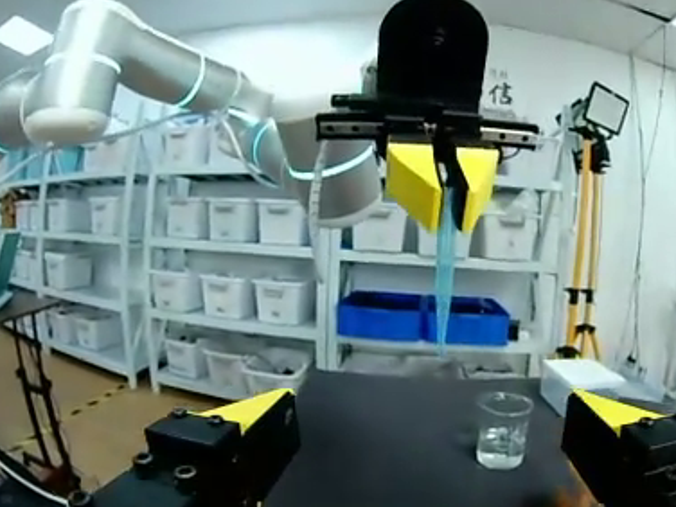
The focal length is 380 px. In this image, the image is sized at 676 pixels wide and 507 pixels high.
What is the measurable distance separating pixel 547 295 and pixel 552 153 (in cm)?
87.0

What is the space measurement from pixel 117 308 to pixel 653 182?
12.470 feet

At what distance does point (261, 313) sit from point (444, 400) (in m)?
1.570

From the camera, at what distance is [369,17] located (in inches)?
94.02

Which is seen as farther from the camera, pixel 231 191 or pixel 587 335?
pixel 231 191

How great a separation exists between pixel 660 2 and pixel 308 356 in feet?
10.039

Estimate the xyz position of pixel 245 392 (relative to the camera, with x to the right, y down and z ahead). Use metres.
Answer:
(-0.550, 0.759, 1.991)

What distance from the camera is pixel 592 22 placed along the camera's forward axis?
5.834 feet

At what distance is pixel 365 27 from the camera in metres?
2.391

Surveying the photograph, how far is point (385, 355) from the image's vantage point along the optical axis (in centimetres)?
221.3

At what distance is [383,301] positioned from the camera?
226.4cm

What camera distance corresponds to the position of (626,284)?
2014mm

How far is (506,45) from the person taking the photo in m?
2.178

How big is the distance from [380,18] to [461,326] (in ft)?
7.159

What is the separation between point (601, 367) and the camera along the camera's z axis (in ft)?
1.674

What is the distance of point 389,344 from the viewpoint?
1807 millimetres

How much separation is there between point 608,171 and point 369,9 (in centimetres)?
204.1

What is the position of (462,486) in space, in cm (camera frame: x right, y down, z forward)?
(12.4, 26.1, 34.8)

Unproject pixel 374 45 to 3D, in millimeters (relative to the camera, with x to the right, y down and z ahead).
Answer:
(184, -1450, 2374)

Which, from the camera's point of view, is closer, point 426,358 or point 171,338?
point 426,358

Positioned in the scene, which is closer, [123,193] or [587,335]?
[587,335]
